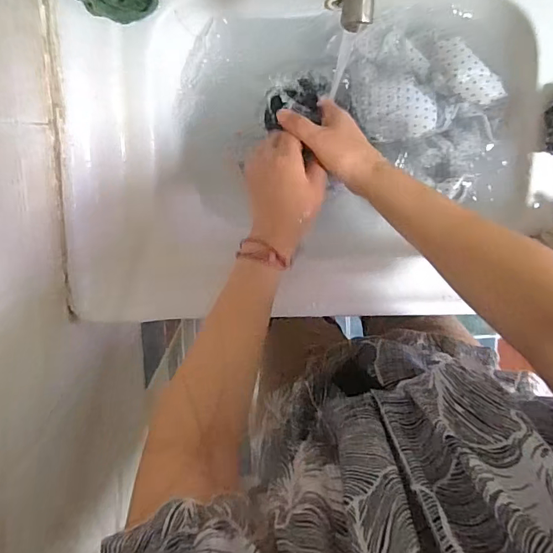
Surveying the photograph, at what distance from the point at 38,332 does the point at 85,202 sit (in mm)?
138

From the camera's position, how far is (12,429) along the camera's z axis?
1.391ft

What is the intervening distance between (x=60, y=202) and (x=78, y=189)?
0.023 m

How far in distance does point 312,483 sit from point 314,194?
23.4 cm

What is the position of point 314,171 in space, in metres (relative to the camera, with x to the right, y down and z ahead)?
(0.037, -0.107, 0.425)

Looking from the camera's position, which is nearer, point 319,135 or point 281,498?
point 281,498

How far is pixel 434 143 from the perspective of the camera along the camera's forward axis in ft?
1.679

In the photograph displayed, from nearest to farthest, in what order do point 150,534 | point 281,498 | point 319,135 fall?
point 150,534 < point 281,498 < point 319,135

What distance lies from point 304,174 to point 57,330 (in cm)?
30.9

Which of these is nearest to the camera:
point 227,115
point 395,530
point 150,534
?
point 395,530

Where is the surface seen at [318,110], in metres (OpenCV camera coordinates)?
(0.044, -0.176, 0.440)

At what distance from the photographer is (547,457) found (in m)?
0.263

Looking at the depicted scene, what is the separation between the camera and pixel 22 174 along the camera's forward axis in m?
0.401

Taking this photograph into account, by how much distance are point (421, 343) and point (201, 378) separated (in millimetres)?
269

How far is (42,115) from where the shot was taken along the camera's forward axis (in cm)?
42.2

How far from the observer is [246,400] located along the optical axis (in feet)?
1.355

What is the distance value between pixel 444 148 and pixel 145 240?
0.371 m

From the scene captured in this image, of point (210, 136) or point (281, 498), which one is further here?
point (210, 136)

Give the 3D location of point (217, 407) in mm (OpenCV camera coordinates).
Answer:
(-50, 105, 398)

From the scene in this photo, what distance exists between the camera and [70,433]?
0.526 meters

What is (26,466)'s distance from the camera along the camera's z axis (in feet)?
1.476

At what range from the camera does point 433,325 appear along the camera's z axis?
64.1 cm

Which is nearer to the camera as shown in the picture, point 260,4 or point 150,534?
point 150,534
